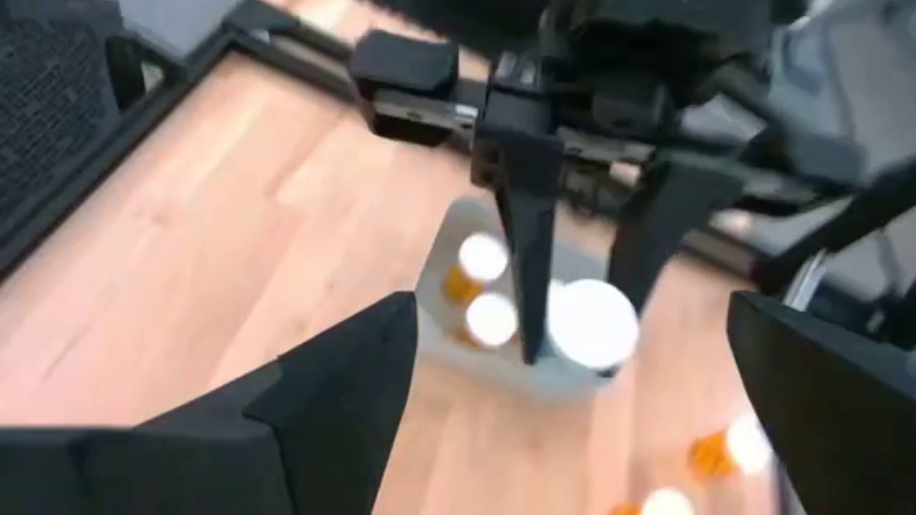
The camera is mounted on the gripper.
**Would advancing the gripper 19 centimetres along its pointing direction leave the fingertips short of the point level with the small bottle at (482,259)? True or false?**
true

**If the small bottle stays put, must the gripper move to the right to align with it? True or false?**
false

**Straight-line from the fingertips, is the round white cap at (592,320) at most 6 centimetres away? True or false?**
true

